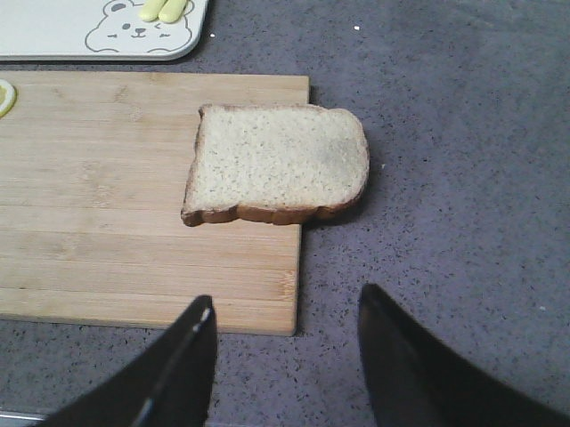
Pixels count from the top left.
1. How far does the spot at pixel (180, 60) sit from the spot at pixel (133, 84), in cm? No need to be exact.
7 cm
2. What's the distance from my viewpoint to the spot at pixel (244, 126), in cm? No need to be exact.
36 cm
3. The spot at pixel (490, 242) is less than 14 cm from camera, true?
no
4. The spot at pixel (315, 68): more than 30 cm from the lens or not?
yes
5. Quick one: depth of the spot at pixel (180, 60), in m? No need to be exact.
0.45 m
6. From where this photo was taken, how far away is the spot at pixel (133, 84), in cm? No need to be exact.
41 cm
